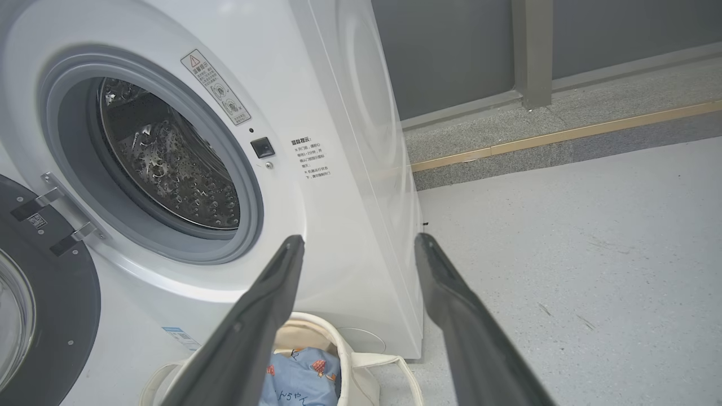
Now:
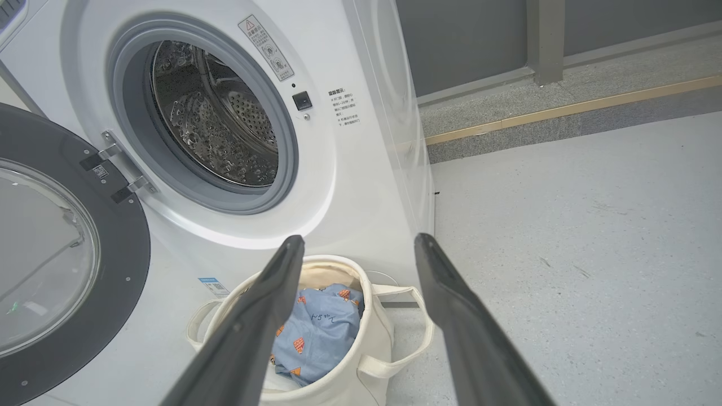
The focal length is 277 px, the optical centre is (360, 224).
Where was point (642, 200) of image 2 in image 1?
[643, 237]
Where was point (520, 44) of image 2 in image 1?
[507, 68]
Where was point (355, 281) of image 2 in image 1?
[332, 345]
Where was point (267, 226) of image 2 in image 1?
[233, 277]
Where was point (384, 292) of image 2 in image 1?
[365, 364]
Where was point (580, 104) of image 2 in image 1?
[571, 131]
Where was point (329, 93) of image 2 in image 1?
[293, 143]
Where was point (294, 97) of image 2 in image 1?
[253, 143]
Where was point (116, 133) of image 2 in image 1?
[57, 175]
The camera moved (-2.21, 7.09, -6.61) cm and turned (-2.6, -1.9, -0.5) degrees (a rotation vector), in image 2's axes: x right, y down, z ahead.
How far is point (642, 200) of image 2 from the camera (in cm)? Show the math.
Same point in image 1: (643, 237)
Lens distortion: too large to triangulate
Depth ≈ 68.6 cm
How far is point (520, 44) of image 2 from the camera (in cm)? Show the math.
Same point in image 1: (507, 68)
Lens distortion: small
Without the rotation = (507, 68) rotated by (2.6, 1.9, 0.5) degrees = (525, 49)
Disparity in x = 525 − 520 = 5 px, too small to triangulate
Depth ≈ 115.9 cm
